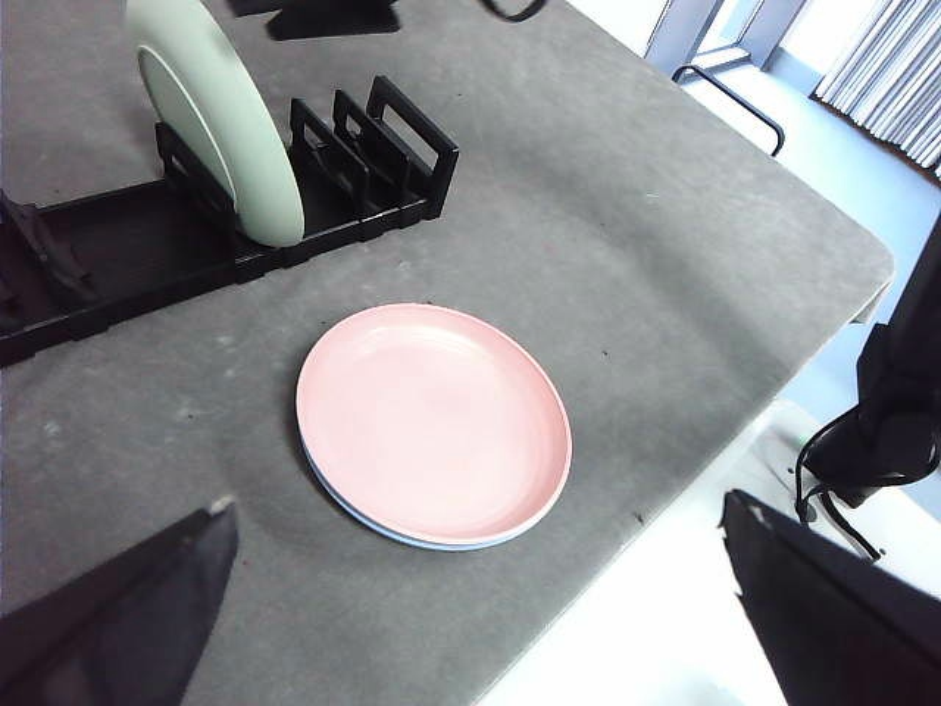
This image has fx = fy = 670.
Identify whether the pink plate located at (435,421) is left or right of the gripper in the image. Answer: The answer is left.
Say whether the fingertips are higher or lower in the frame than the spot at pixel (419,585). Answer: The fingertips are higher in the frame.
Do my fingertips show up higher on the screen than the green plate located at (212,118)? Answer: No.
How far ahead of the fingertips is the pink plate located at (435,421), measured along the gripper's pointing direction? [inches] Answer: 13.5 in from the fingertips.
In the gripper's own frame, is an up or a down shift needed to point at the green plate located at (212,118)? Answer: In the tool frame, pointing straight at the green plate located at (212,118) requires the gripper to move up.
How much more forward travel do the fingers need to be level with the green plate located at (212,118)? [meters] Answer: Approx. 0.331 m.
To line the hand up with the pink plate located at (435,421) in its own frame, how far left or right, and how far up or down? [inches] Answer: Aligning the claw with the pink plate located at (435,421) in gripper coordinates takes 1.4 in to the left and 5.9 in down.
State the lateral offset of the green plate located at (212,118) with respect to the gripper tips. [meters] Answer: Roughly 0.166 m to the left for the green plate located at (212,118).
